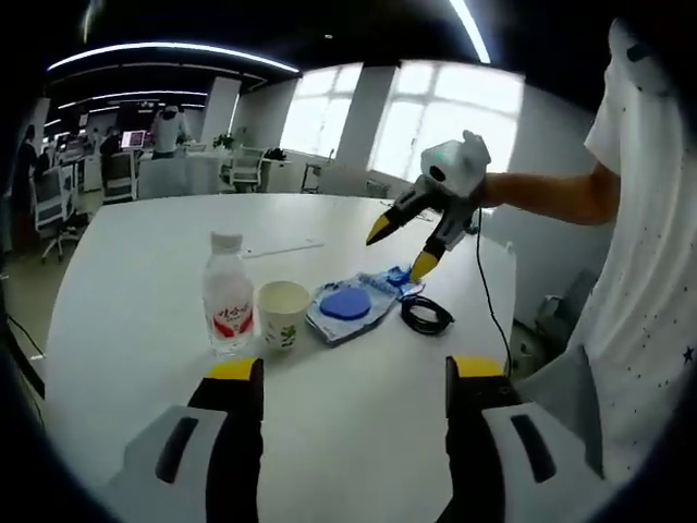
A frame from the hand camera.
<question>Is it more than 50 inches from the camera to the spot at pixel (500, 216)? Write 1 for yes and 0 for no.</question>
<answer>1</answer>
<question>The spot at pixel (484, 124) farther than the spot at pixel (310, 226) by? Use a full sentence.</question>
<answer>Along the viewing axis, the spot at pixel (484, 124) lies beyond the spot at pixel (310, 226) by 44.4 inches.</answer>
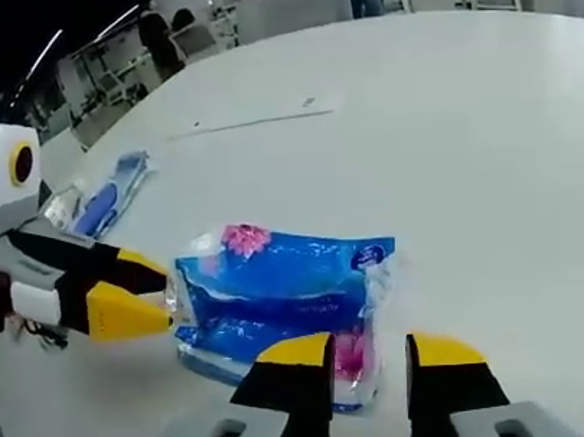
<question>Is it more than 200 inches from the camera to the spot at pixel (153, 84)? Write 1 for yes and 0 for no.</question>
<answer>0</answer>
